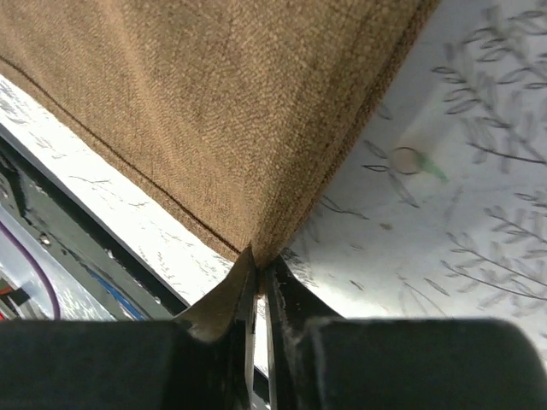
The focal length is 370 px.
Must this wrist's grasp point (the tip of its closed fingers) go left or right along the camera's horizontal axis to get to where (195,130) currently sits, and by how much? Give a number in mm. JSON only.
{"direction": "left", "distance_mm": 23}

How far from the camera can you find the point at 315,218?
12.5cm

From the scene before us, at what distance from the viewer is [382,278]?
123mm

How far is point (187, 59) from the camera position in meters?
0.11

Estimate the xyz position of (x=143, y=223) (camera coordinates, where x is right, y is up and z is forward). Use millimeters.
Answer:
(-73, -10, 205)

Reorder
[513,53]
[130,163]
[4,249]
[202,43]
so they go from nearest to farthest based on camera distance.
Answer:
[513,53]
[202,43]
[130,163]
[4,249]

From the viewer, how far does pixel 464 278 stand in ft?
0.34

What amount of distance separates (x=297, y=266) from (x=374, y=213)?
4.6 centimetres

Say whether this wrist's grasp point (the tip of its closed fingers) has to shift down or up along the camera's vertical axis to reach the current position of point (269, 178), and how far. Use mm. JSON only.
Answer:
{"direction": "up", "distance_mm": 29}

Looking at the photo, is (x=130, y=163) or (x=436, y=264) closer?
(x=436, y=264)

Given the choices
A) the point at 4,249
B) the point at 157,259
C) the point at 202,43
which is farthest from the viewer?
the point at 4,249

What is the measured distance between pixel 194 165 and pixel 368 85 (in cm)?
8.0

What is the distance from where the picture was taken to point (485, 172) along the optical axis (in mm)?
85

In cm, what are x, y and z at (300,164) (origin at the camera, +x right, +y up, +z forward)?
(0.8, 1.2, 10.8)

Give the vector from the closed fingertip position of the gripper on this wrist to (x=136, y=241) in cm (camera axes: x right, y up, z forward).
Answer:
(-8.1, -0.3, 7.8)

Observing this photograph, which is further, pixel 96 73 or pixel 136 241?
pixel 136 241

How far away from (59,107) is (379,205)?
0.554 feet

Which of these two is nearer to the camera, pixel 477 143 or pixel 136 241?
pixel 477 143

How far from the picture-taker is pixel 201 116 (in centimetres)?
12.3

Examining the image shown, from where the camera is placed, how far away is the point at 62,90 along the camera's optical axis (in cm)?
17.5

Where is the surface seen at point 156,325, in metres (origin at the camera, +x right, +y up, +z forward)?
(-0.011, -0.011, 0.034)

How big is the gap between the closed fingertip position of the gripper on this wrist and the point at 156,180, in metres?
0.06

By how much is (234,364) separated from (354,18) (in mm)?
74

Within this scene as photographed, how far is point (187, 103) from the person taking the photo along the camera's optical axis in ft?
0.40

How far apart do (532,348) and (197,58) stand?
104mm

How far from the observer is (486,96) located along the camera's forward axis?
0.08 metres

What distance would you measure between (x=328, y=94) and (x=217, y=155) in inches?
2.09
